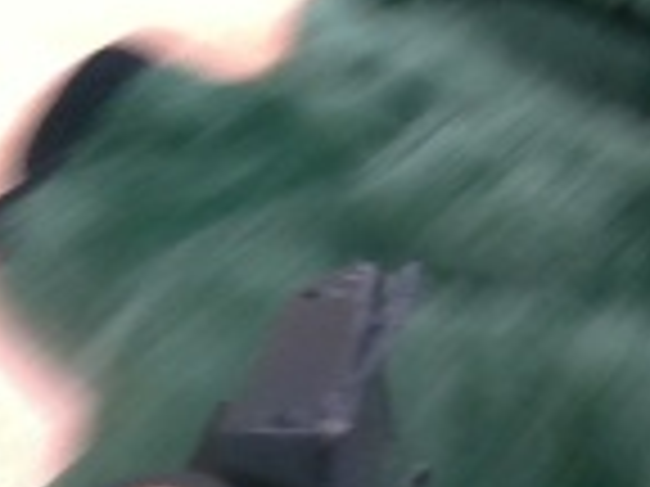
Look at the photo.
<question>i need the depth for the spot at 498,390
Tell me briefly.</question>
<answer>Estimated at 159 mm.</answer>
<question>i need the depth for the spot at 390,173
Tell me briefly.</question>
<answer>Estimated at 190 mm.</answer>
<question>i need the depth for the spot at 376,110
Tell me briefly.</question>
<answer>Estimated at 201 mm.</answer>
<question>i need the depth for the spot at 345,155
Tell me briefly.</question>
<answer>Estimated at 197 mm.</answer>
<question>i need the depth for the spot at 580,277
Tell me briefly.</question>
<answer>Estimated at 170 mm.</answer>
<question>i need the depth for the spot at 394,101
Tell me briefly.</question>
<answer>Estimated at 203 mm.</answer>
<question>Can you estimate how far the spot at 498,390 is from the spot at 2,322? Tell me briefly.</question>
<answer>The distance is about 92 mm.</answer>
